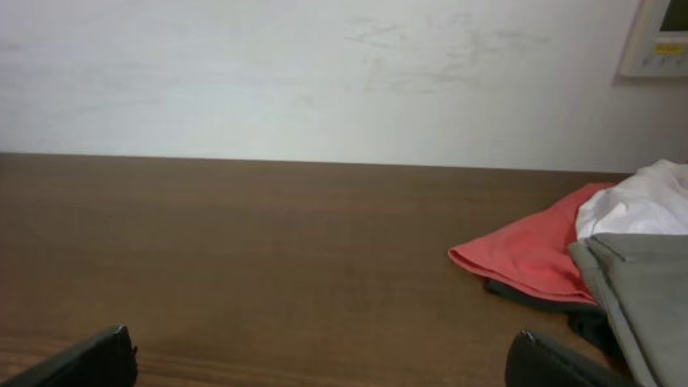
Which is the closer of the two, the white cloth at pixel <653, 209> or the wall-mounted control panel at pixel <677, 26>?
the white cloth
How far from the camera would you say the red cloth at pixel <522, 249> is, in mm? A rough figure will do.
417 mm
How far is the point at <301, 136> from me, looking through this camera, in mm? A rough figure will do.
621 mm
If you measured from the camera, would the point at <452, 62> or the trousers at pixel <658, 283> be closer?
the trousers at pixel <658, 283>
Relative to the camera, is the point at <321, 271> nearer than the point at <61, 155>?
yes
Which lies at a shorter distance from the camera: the point at <647, 116> or the point at <431, 273>?
the point at <431, 273>
What is the true 3D distance from the point at <452, 62> to the point at <647, 116>, in mm? A rough figure will do.
283 mm
